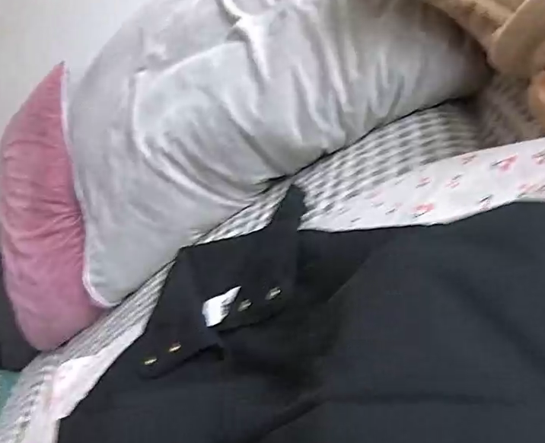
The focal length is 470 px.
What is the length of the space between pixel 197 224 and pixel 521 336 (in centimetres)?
62.6

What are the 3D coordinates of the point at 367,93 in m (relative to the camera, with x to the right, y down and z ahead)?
(0.121, -0.181, 0.631)

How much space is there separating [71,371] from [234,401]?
405mm

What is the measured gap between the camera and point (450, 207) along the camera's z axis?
0.356 metres

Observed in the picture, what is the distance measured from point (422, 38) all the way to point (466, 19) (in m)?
0.079

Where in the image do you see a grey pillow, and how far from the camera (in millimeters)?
(269, 62), 630 millimeters

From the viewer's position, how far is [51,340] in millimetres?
1005

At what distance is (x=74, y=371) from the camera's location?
0.616 metres

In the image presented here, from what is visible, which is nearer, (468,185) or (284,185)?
(468,185)

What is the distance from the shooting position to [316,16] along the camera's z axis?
23.79 inches

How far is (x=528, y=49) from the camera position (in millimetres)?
354

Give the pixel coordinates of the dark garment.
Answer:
[406,345]

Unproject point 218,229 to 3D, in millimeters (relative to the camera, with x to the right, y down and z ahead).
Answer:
(-90, 11, 774)

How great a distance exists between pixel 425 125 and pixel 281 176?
0.231 meters

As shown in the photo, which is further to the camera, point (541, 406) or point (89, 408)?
point (89, 408)

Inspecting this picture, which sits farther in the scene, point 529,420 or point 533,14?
point 533,14

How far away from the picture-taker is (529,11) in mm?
315

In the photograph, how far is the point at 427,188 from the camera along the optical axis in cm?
39.7

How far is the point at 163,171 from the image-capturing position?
710 millimetres
